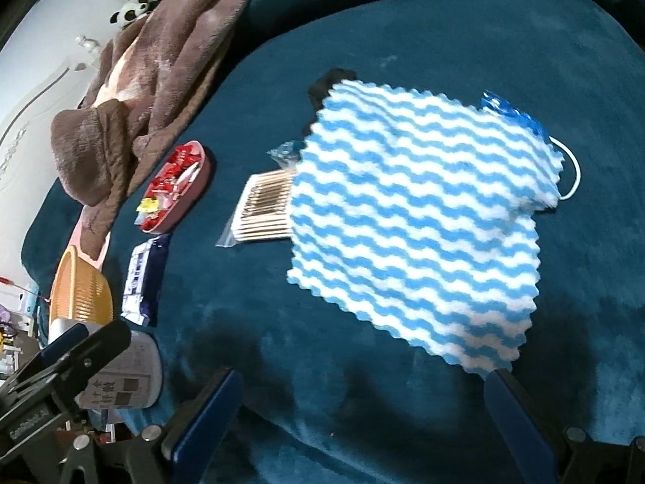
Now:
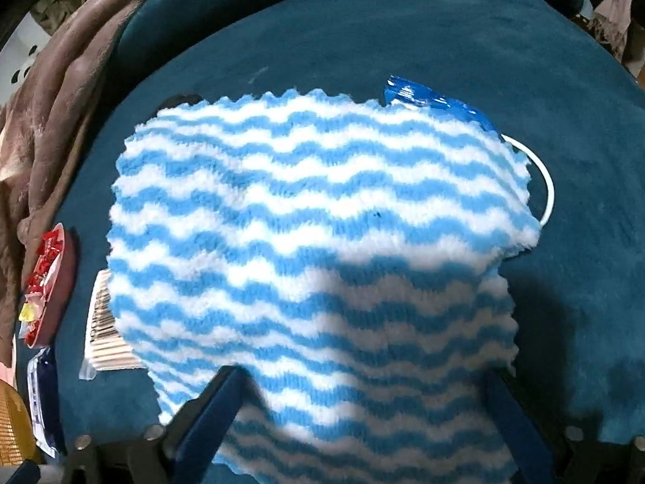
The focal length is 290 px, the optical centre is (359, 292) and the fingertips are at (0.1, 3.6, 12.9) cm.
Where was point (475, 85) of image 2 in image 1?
[545, 101]
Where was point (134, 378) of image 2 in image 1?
[271, 249]
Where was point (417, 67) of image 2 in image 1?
[506, 79]
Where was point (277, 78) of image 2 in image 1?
[405, 68]
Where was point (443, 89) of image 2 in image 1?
[520, 101]
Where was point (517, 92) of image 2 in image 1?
[573, 111]
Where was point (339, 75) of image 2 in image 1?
[451, 76]
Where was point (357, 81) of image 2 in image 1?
[465, 84]
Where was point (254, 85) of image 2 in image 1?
[387, 69]
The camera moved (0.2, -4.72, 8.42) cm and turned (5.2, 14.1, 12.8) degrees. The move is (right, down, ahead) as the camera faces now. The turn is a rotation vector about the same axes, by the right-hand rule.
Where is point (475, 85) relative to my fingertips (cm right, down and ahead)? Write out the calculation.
Match in image 1: (545, 101)
Lens distortion: too large to triangulate
Depth by eye ≈ 14.6 cm
Right of the camera ≈ 7.8 cm
Down from the camera ≈ -13.9 cm
From the fingertips = (right, down, depth) − fingertips = (7.8, -13.9, 14.6) − (0.1, 3.6, 12.9) = (7.7, -17.5, 1.7) cm
Would closing now pinch that exact spot? no
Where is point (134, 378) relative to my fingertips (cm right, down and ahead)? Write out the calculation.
Match in image 1: (271, 249)
Lens distortion: too large to triangulate
Depth by eye ≈ 13.8 cm
Right of the camera ≈ -14.4 cm
Down from the camera ≈ 5.5 cm
From the fingertips = (right, down, depth) − fingertips = (-14.4, 5.5, 13.8) − (0.1, 3.6, 12.9) = (-14.5, 1.9, 0.9) cm
Would closing now pinch that exact spot? no
